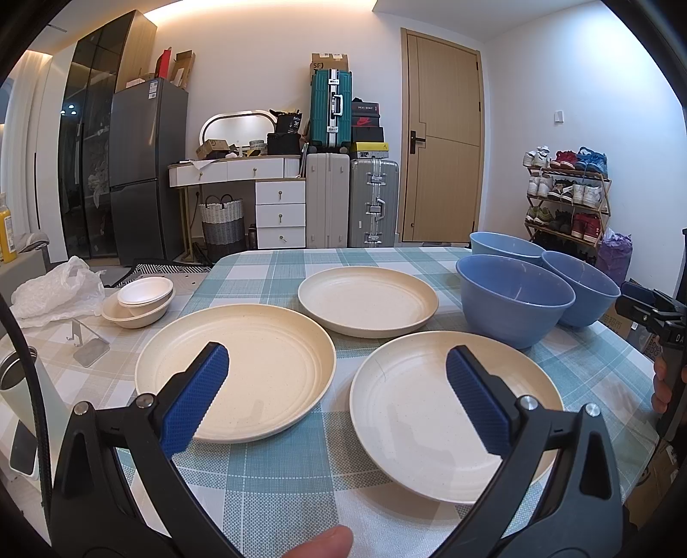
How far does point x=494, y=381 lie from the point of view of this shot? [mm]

76 millimeters.

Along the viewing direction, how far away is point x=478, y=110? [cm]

259.4 centimeters.

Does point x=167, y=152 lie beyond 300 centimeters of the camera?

No.

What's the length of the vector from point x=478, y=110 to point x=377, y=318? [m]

3.541 meters.

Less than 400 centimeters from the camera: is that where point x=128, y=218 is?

Yes.

